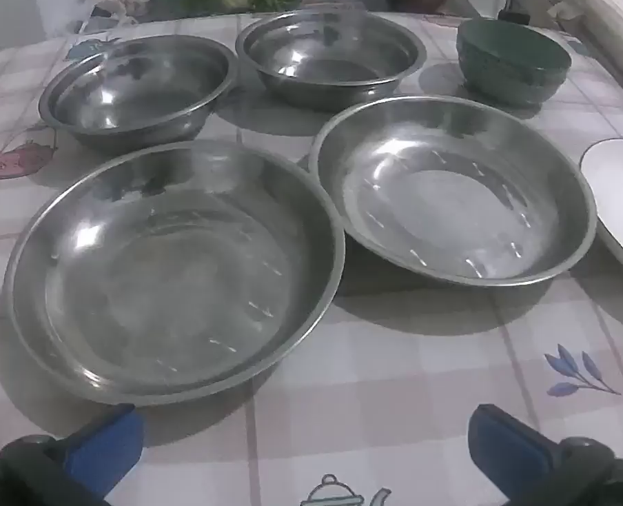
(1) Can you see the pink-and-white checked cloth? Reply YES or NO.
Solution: YES
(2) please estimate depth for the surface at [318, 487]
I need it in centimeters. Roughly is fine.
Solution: 23
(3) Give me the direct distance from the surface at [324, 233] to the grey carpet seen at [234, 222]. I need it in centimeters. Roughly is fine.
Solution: Not found
